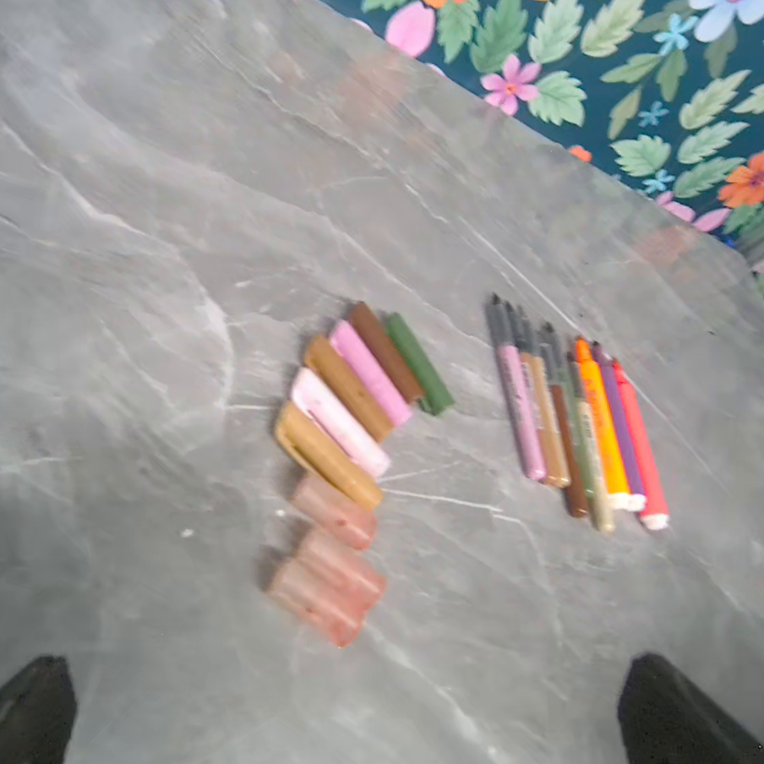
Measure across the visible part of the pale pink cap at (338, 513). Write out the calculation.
Actual span ≈ 3.8 cm
Edge pixels: (297, 485), (373, 538)
Span in the image = √((373 − 297)² + (538 − 485)²) = 93 px
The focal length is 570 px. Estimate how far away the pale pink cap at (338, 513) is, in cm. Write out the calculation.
Depth = focal length × actual span / span in the image = 570 × 3.8 / 93 = 23.3 cm
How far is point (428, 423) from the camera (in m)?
0.31
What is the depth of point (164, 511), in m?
0.21
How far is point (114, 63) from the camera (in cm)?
30.4
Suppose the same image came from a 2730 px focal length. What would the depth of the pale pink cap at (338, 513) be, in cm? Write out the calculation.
Depth = focal length × actual span / span in the image = 2730 × 3.8 / 93 = 111.5 cm
